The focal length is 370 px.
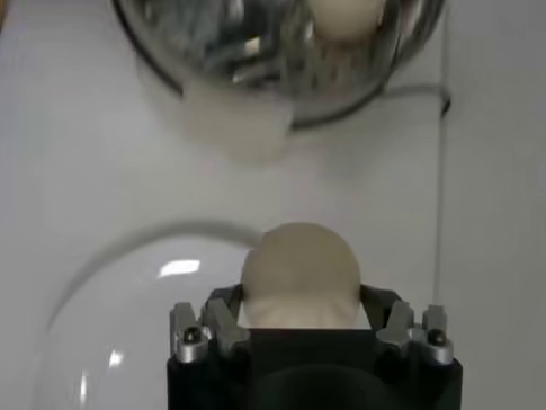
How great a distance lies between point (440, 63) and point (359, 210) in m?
0.276

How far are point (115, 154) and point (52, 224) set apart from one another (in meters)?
0.106

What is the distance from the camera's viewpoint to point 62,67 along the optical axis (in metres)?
0.458

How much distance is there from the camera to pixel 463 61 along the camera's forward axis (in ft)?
1.881

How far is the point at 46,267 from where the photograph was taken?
0.415 m

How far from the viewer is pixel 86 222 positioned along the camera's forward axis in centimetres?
43.0

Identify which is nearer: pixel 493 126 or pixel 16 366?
pixel 16 366

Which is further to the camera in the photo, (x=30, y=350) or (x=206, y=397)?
(x=30, y=350)

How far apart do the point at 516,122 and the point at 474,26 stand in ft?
0.558

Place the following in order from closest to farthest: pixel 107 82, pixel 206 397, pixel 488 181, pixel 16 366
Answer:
pixel 206 397
pixel 16 366
pixel 107 82
pixel 488 181

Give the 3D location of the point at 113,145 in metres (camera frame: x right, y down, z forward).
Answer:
(-0.193, -0.071, 0.451)

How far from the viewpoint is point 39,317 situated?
0.406 meters

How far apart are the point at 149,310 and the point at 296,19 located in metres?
0.348

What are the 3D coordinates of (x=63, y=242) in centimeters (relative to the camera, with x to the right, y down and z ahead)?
(-23.7, 4.3, 42.2)

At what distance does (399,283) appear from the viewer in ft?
1.616

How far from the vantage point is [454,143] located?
0.543 metres

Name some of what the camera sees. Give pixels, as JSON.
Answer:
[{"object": "baozi", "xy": [300, 276]}, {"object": "steamer", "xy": [280, 48]}]

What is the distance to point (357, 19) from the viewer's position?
340 millimetres
